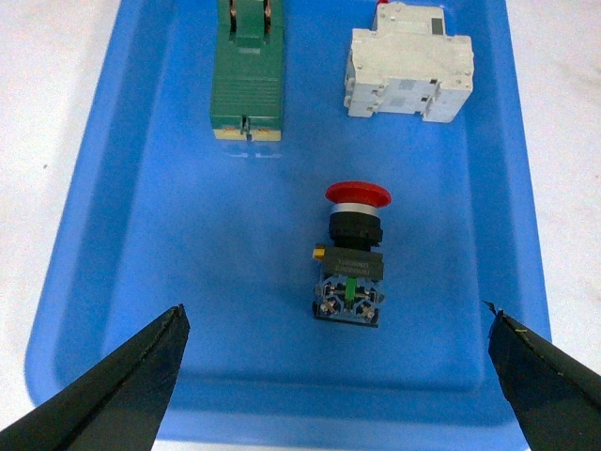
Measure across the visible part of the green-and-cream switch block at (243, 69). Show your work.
Real size ≈ 4.3 cm
Edges: (214, 68), (284, 71)
Size in pixels = √((284 − 214)² + (71 − 68)²) = 70 px
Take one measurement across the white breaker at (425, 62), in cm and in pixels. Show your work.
Real size ≈ 7.7 cm
Edges: (348, 58), (473, 66)
Size in pixels = √((473 − 348)² + (66 − 58)²) = 125 px
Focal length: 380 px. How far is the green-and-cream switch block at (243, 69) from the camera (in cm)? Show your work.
Depth = focal length × real size / size in pixels = 380 × 4.3 / 70 = 23.3 cm
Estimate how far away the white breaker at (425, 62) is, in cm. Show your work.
Depth = focal length × real size / size in pixels = 380 × 7.7 / 125 = 23.4 cm
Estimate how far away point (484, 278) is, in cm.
22.2
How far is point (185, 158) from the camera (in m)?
0.246
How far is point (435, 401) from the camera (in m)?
0.191
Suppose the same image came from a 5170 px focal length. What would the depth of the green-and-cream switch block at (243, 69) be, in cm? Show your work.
Depth = focal length × real size / size in pixels = 5170 × 4.3 / 70 = 317.6 cm
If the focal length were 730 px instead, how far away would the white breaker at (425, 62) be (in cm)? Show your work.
Depth = focal length × real size / size in pixels = 730 × 7.7 / 125 = 45.0 cm
